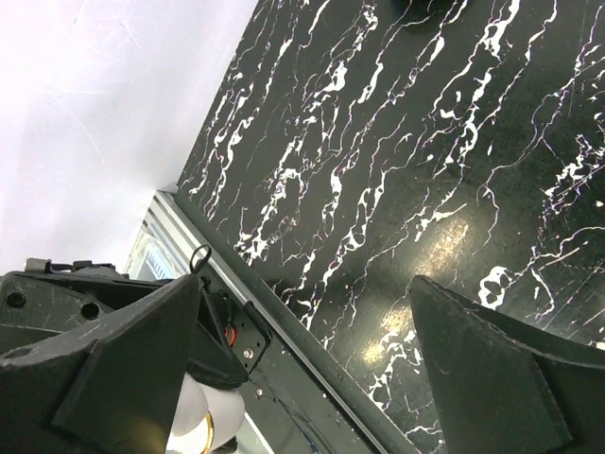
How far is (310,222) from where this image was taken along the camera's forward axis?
491mm

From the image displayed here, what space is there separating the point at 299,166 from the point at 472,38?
0.822 feet

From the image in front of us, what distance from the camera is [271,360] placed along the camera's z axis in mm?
505

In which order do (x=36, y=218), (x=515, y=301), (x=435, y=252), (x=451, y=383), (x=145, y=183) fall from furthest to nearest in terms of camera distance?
(x=145, y=183) > (x=36, y=218) > (x=435, y=252) > (x=515, y=301) > (x=451, y=383)

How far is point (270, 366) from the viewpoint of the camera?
0.505 meters

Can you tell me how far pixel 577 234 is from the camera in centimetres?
31.1

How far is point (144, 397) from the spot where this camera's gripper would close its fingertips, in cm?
7.0

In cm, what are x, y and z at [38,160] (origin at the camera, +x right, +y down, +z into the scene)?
(-41.8, -11.0, 57.1)

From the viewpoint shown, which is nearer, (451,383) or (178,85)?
(451,383)

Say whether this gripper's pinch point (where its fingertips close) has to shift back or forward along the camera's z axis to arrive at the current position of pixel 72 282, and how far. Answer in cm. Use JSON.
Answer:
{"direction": "forward", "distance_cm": 3.8}

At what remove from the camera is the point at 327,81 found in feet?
1.619

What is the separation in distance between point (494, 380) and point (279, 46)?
0.576 metres

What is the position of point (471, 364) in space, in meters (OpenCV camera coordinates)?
(0.042, 0.034, 0.092)

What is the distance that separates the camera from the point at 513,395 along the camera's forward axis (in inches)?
2.90

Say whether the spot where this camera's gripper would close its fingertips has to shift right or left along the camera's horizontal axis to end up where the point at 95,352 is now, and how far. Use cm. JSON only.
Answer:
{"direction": "left", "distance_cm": 4.3}

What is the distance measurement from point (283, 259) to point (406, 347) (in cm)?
20.3

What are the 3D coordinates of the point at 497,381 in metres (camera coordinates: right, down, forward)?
(0.042, 0.033, 0.080)

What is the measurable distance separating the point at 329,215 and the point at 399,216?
0.313 feet

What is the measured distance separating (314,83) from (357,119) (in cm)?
9.6

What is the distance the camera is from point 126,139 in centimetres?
63.7

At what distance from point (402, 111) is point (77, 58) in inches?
18.36

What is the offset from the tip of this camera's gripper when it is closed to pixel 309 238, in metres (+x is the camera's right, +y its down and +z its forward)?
(0.006, -0.009, 0.339)

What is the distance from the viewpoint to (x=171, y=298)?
119 mm

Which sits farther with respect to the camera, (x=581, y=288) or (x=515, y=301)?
(x=515, y=301)

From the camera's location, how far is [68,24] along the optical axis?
501 mm

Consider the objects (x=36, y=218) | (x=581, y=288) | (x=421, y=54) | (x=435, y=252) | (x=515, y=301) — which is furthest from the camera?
(x=36, y=218)

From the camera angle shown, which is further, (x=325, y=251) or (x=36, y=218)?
(x=36, y=218)
